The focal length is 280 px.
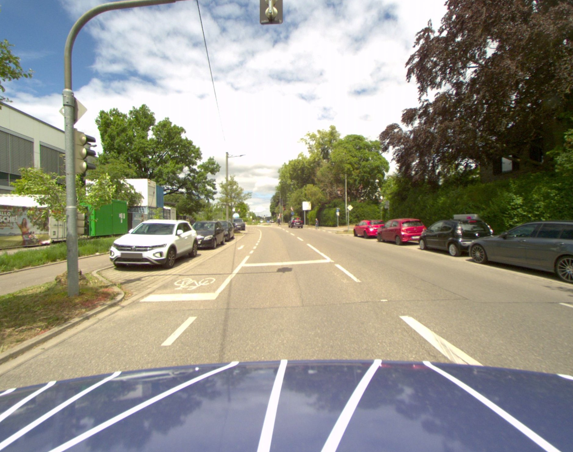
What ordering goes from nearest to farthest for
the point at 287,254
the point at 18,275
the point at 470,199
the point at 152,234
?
the point at 18,275 → the point at 152,234 → the point at 287,254 → the point at 470,199

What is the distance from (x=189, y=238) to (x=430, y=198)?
17367 mm

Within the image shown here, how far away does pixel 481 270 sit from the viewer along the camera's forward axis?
8.76 m

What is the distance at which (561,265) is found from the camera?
6581mm

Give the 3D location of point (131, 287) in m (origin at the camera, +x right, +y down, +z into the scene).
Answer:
(-3.93, 1.55, 7.01)

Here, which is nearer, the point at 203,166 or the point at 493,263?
the point at 493,263

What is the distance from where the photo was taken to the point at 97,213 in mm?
19409

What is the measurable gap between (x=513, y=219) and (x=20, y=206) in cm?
2493

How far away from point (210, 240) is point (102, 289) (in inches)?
297

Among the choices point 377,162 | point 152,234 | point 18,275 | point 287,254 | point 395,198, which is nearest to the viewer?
point 18,275

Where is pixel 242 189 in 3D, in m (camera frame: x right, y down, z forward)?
(-4.50, -3.77, 28.49)

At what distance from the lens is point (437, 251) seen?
1283cm

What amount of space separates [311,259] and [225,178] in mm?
19453

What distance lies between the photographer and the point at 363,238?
67.4 feet

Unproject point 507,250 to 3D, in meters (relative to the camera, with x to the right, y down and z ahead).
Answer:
(6.38, 0.69, 8.06)

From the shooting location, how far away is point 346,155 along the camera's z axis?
45236 mm

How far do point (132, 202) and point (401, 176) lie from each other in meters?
25.6

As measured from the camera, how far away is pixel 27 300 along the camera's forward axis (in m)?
5.65

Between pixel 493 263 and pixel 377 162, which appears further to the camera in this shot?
pixel 377 162

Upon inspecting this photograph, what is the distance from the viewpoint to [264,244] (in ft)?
59.0

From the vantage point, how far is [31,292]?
20.2 ft

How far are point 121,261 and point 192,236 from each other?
344 centimetres

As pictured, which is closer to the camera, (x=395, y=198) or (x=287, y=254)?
(x=287, y=254)
